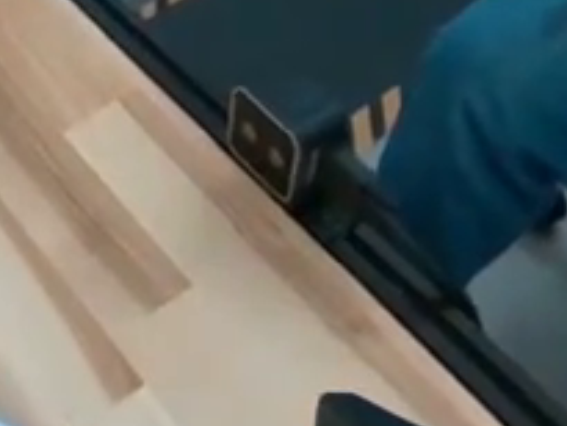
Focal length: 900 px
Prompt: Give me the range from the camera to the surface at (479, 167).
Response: 0.900 metres

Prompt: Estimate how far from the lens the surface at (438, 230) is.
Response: 0.978 metres

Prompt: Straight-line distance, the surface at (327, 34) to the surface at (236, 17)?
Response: 0.160 metres

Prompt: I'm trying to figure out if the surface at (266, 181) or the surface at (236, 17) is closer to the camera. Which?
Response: the surface at (266, 181)

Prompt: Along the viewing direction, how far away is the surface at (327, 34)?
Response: 1.578 metres

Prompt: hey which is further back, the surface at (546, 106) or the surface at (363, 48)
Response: the surface at (363, 48)

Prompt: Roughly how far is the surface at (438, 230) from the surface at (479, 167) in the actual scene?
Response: 0.101 metres

